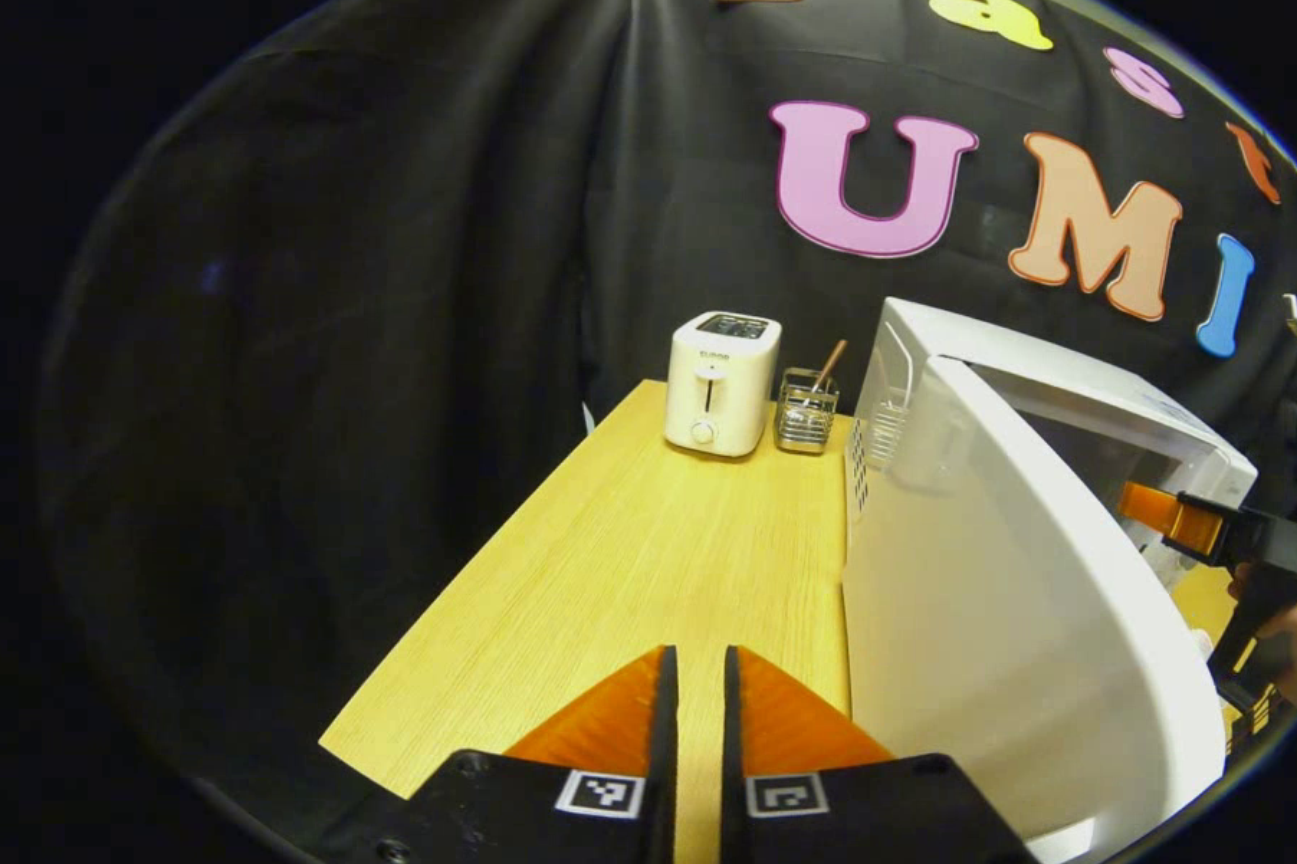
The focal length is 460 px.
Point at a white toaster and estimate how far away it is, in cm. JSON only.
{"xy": [722, 381], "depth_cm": 53.1}
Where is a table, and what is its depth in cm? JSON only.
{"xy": [621, 545], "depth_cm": 41.3}
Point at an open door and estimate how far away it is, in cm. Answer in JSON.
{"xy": [1013, 616], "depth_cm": 13.3}
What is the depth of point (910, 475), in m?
0.28
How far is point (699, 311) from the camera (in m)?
0.74
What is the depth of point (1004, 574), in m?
0.15
